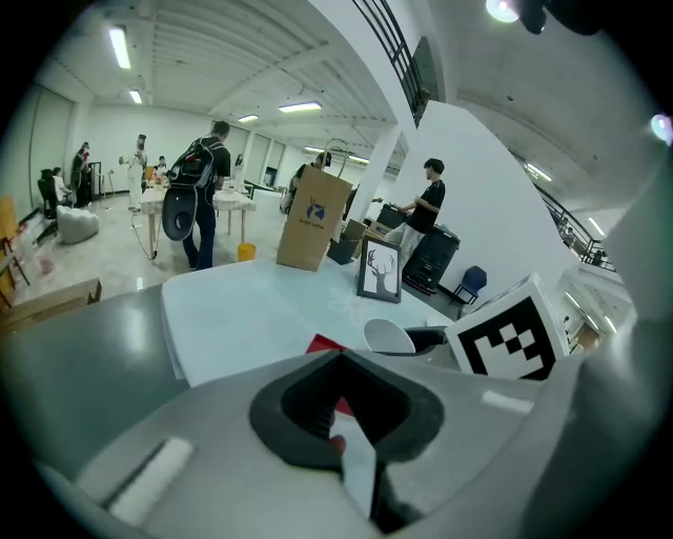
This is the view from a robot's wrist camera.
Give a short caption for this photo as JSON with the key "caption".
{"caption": "Wide-angle view of a white table in a bright hall with people in the background"}
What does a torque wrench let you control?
How tightly a fastener is turned
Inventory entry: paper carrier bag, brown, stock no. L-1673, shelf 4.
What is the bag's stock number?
L-1673
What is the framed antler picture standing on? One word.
Table
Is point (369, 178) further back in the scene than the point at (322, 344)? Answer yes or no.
yes
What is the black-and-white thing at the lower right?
It is a panel with a blocky black-and-white marker pattern.
